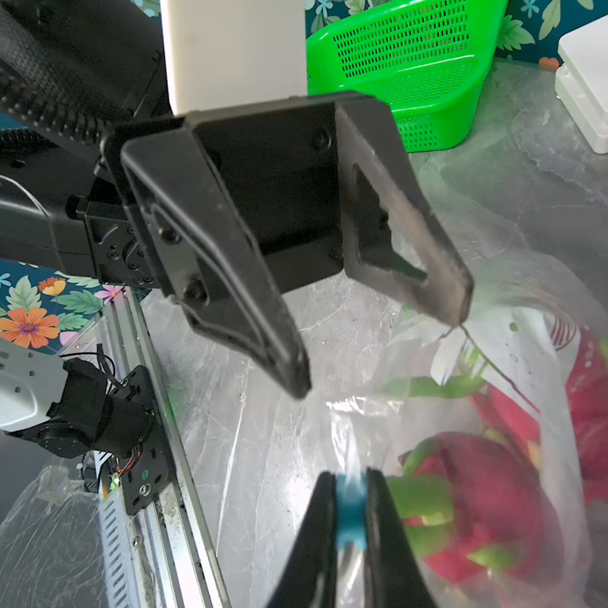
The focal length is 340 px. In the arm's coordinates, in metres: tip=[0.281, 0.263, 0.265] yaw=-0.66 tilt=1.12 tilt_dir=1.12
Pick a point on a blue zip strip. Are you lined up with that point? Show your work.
Blue zip strip: at (349, 526)
Spot straight below the gripper: (461, 533)
Offset right in the image ~ 0.010 m, ignoring height (the point only appears left of the landing spot because of the viewpoint)
Offset up in the image ~ -0.009 m, ignoring height (the point only appears above the landing spot because of the viewpoint)
Image right, in the arm's axes = (cos(yaw), sin(yaw)) = (cos(-0.66), sin(-0.66)) = (0.790, -0.613)
Image up, in the arm's axes = (-sin(yaw), cos(yaw)) = (0.613, 0.790)
Move = offset right * image right + offset up * image up = 0.010 * (0.790, -0.613) + (-0.009) * (0.613, 0.790) = (0.002, -0.013) m
Goal = tip + move = (0.281, 0.263) + (0.002, -0.013) = (0.283, 0.250) m
Length of the move = sqrt(0.002**2 + (-0.013)**2) = 0.013 m
Lined up (within 0.02 m)? 0.013 < 0.02, so yes
